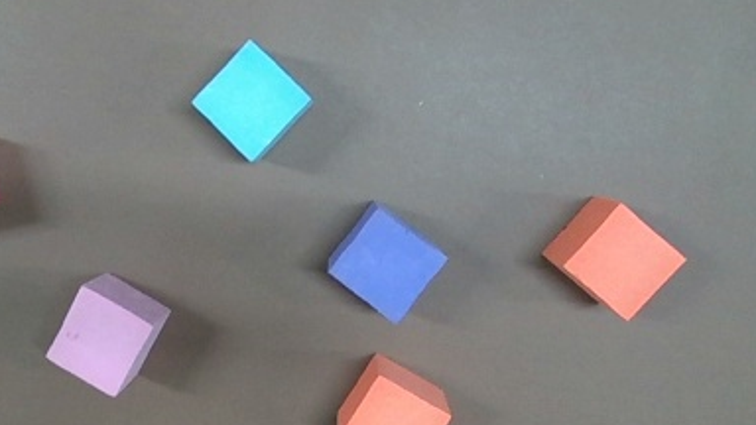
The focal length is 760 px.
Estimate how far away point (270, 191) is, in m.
0.59
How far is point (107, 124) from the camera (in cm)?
59.0
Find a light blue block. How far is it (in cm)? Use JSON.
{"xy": [252, 103], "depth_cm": 52.3}
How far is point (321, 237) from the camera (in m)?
0.59
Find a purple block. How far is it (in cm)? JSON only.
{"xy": [113, 325], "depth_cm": 54.9}
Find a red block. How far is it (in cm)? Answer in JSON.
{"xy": [607, 250], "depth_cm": 52.1}
